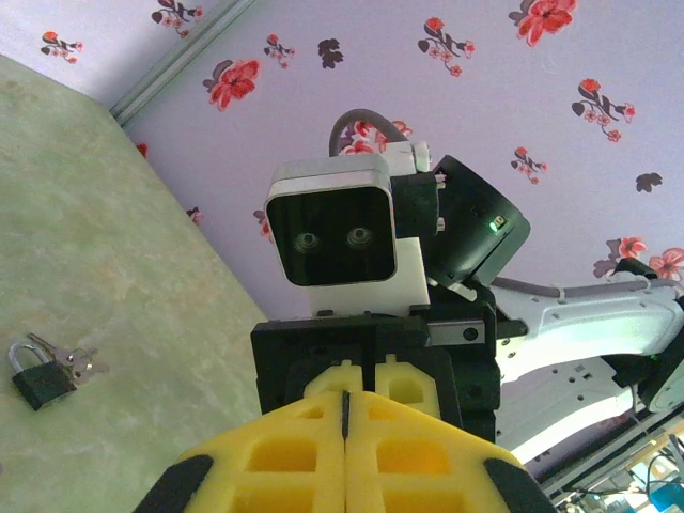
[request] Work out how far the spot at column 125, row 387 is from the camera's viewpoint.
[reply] 36.2 cm
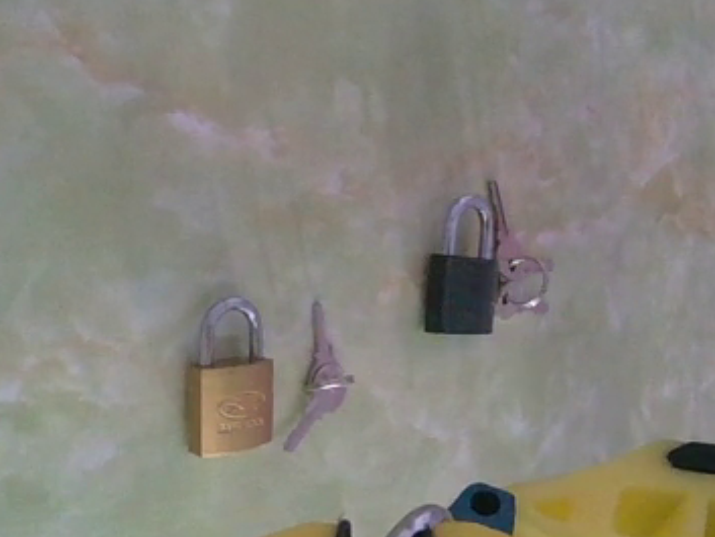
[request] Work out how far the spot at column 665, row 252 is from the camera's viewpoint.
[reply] 42.0 cm
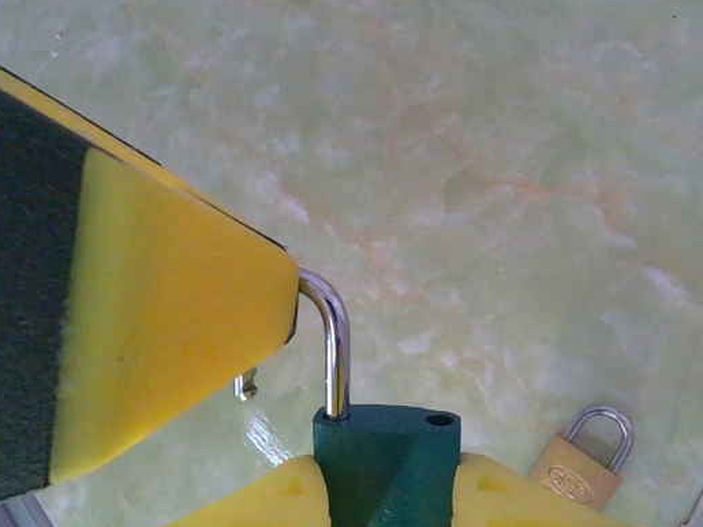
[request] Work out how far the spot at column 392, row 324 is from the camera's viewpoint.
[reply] 21.5 cm
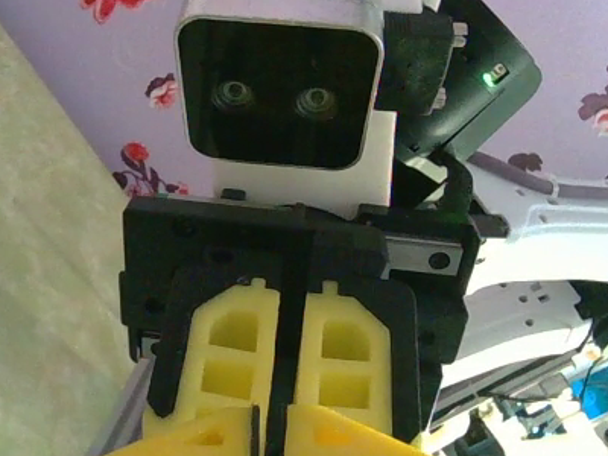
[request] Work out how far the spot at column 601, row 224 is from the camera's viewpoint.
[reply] 35.1 cm
